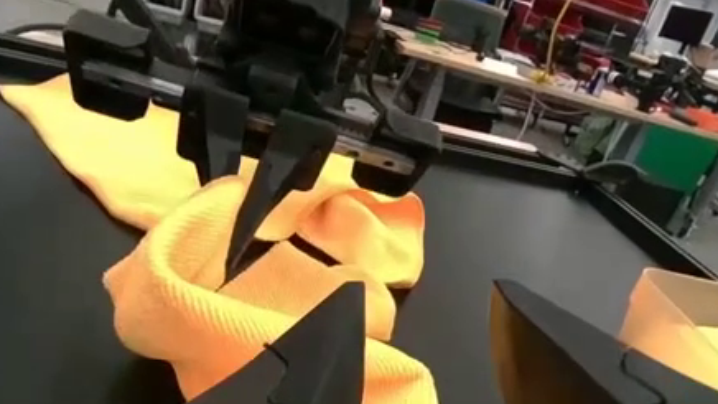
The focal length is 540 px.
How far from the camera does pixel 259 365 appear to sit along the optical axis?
0.069 meters

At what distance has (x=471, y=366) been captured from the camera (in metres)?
0.310

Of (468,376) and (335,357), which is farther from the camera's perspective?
(468,376)

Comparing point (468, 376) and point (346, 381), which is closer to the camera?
point (346, 381)

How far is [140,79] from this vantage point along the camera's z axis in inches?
10.39

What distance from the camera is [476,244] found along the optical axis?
1.508 feet

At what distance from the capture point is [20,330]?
9.69 inches

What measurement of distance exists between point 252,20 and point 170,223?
10.5 centimetres

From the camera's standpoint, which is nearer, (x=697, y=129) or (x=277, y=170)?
(x=277, y=170)

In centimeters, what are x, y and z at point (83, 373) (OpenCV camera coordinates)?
(-12.0, 7.5, 23.4)

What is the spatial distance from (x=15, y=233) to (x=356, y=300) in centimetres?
28.8

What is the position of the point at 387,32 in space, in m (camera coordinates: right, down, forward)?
(0.123, -0.716, 2.257)

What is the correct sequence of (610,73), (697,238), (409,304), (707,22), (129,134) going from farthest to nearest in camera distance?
(707,22)
(697,238)
(610,73)
(129,134)
(409,304)

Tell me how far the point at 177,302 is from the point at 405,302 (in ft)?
0.636

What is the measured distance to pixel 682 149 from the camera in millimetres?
2571

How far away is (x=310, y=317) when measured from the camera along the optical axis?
0.282 ft

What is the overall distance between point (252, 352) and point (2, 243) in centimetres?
19.5

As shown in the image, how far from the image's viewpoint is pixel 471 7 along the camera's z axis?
2.752 meters

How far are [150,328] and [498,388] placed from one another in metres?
0.197

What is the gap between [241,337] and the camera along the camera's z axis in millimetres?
187

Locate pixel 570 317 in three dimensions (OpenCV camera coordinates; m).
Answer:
(0.034, 0.019, 0.085)

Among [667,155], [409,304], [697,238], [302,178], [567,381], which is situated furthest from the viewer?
[697,238]

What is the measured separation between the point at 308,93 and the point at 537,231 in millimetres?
335
